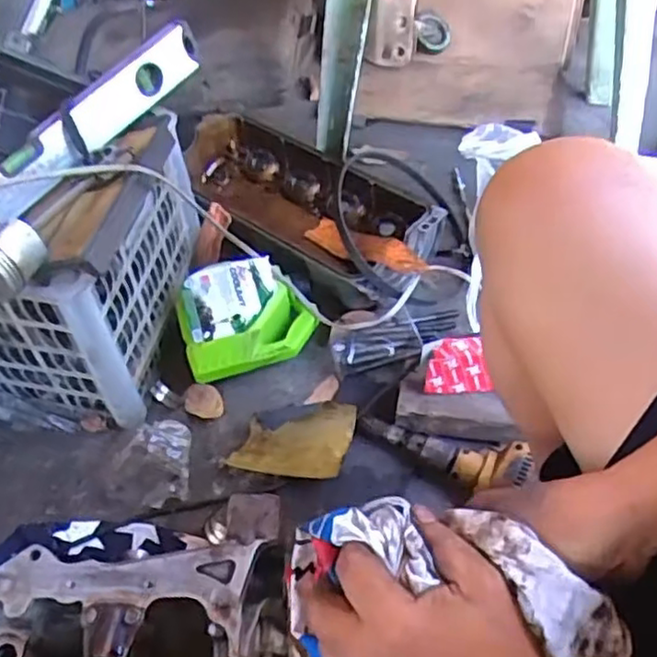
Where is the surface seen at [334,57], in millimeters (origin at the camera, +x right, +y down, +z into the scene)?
(8, -364, 924)

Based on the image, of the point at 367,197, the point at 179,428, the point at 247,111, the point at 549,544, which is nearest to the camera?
the point at 549,544

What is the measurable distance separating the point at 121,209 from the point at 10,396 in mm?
328

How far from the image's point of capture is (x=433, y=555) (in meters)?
0.360

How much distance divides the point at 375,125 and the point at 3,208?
0.700 metres

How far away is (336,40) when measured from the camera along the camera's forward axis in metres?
0.904

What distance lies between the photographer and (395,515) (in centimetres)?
37.2

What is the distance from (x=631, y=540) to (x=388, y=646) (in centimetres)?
13.4

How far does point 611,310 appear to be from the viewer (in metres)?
0.416

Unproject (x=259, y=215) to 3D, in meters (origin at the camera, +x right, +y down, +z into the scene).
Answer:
(-0.106, -0.171, 1.046)

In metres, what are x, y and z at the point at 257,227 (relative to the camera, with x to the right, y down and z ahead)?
(-0.098, -0.139, 0.947)

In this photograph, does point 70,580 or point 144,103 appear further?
point 144,103

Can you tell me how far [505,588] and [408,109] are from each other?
102.5 cm

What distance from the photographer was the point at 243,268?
874 mm

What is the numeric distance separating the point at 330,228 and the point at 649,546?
0.718 meters

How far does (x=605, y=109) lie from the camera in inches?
47.21

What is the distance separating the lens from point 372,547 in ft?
1.179

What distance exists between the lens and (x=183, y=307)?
870mm

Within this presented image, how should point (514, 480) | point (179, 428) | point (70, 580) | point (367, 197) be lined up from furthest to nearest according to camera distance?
1. point (367, 197)
2. point (179, 428)
3. point (514, 480)
4. point (70, 580)

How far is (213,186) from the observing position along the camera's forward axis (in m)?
1.106

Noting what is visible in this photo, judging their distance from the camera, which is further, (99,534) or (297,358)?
(297,358)

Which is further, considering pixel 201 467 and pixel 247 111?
pixel 247 111

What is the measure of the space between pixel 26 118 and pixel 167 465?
1.472 feet
